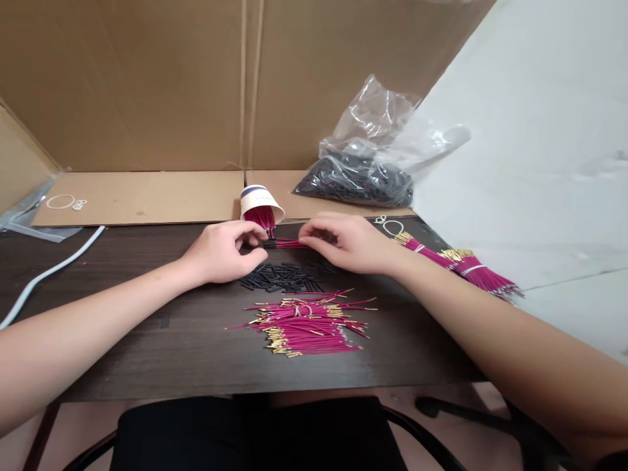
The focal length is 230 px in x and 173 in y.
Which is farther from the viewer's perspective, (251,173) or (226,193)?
(251,173)

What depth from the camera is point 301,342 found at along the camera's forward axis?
268 mm

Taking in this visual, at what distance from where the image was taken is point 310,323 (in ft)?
0.930

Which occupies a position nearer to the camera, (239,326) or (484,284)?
(239,326)

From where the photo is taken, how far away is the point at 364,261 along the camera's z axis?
30.5cm

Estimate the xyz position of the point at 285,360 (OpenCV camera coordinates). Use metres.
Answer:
(-0.033, 0.186, 0.252)

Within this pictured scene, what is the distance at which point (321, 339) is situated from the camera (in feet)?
0.910

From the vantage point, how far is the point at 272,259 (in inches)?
13.90

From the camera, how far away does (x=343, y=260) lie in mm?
314

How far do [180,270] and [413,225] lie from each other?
0.451 meters

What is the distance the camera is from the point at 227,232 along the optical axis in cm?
27.1

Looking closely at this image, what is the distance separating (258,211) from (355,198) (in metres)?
0.186

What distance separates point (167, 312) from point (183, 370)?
0.277ft

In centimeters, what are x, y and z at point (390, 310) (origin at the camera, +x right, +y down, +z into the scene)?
(9.8, 13.6, 34.6)

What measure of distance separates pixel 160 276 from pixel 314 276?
0.699 feet

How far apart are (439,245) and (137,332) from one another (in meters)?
0.512

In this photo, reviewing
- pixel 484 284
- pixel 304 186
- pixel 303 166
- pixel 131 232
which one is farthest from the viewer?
pixel 303 166

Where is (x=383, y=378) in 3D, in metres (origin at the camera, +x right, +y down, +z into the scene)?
(0.073, 0.208, 0.274)

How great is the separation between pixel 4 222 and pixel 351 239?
0.566 metres

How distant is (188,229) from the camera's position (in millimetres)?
348

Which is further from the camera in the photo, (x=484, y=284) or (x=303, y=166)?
(x=303, y=166)

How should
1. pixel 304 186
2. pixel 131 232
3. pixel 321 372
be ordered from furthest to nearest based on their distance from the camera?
pixel 304 186, pixel 131 232, pixel 321 372

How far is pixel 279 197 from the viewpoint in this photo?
0.468 m
